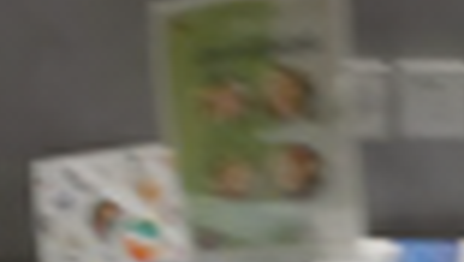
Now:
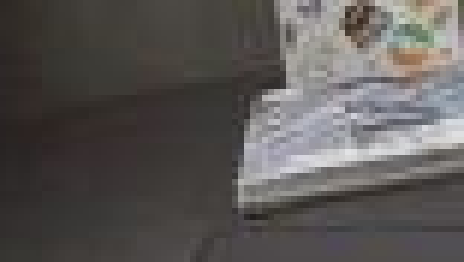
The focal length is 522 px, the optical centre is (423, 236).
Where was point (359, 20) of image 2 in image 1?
[104, 214]
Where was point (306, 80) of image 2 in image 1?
out of view
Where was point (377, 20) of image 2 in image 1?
[116, 216]
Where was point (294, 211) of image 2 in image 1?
out of view
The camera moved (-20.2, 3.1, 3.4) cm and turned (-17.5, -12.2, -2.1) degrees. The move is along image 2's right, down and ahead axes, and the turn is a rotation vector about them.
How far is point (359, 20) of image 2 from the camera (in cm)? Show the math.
Same point in image 1: (104, 214)
Lens distortion: too large to triangulate
Depth by eye ≈ 56.1 cm
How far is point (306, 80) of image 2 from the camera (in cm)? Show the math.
Same point in image 1: out of view, so can't triangulate
Depth by eye ≈ 57.7 cm
